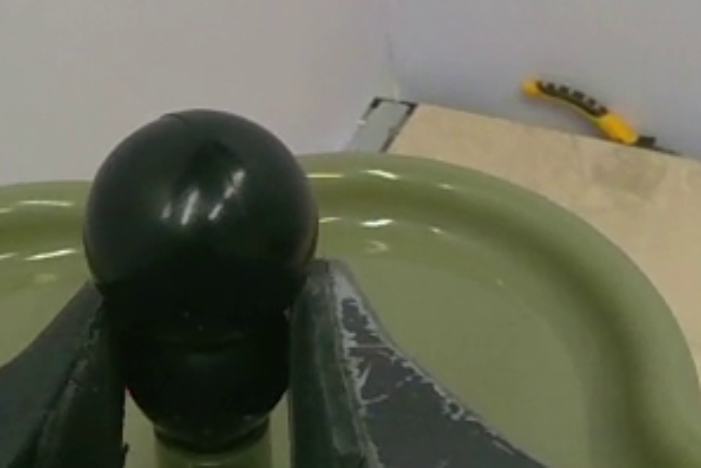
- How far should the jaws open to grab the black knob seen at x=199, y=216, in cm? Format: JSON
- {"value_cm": 2.5}
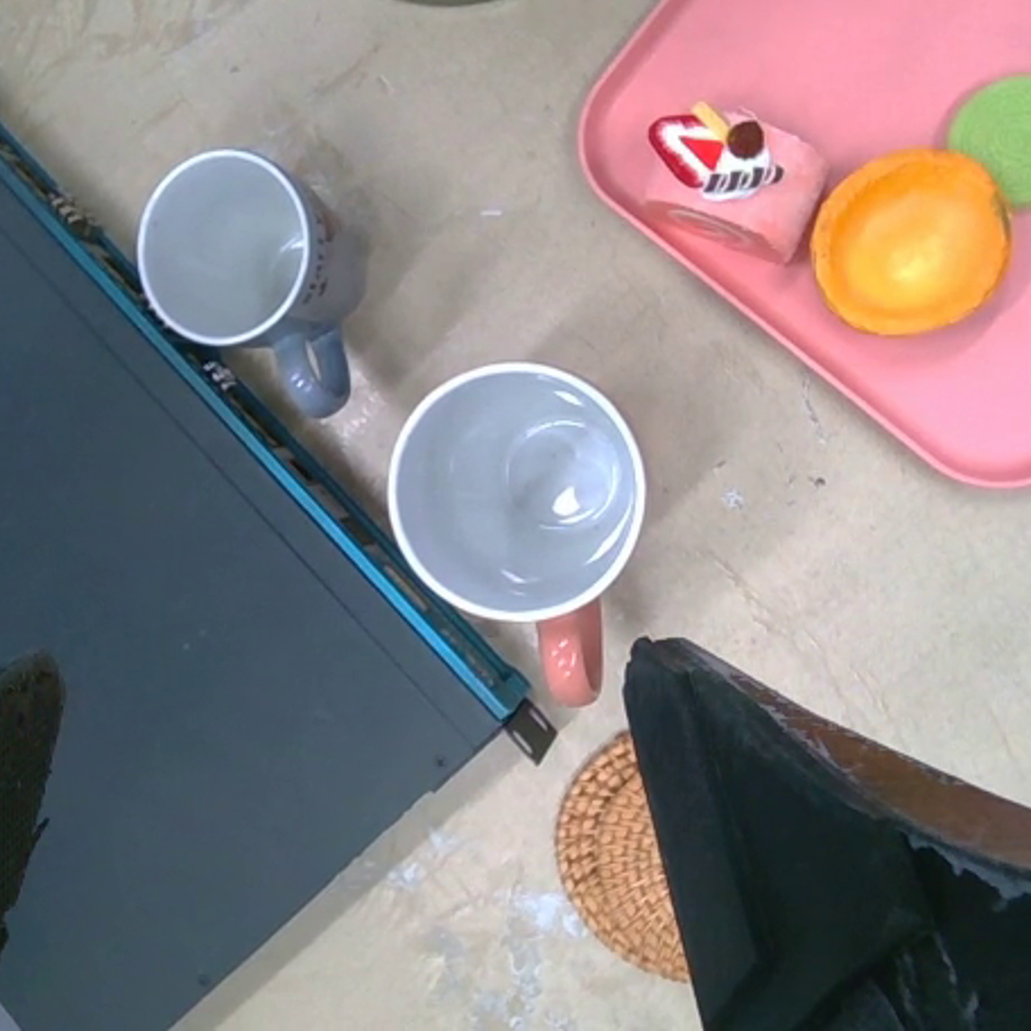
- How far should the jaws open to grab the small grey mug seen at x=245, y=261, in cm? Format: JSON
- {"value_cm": 8.1}
